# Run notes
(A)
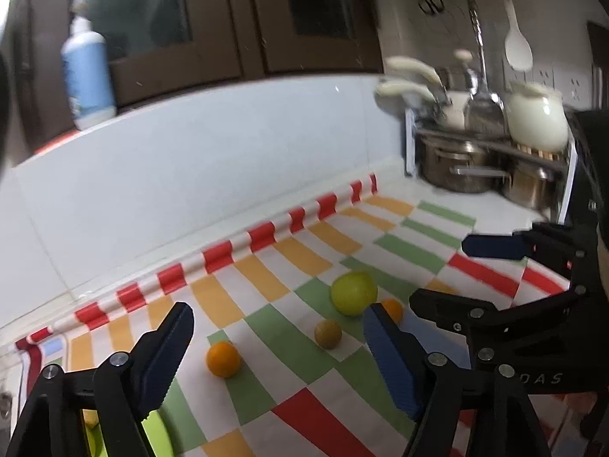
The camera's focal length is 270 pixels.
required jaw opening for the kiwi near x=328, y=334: 0.028 m.
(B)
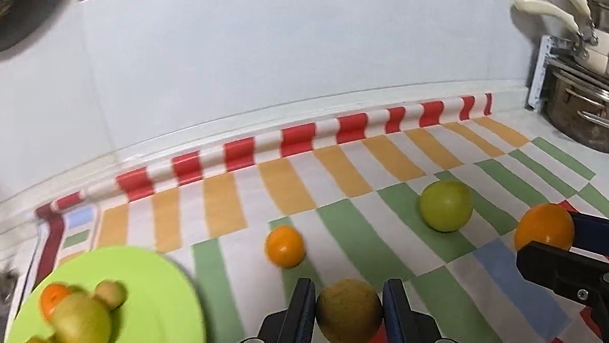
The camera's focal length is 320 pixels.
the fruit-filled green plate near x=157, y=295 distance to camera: 0.213 m.
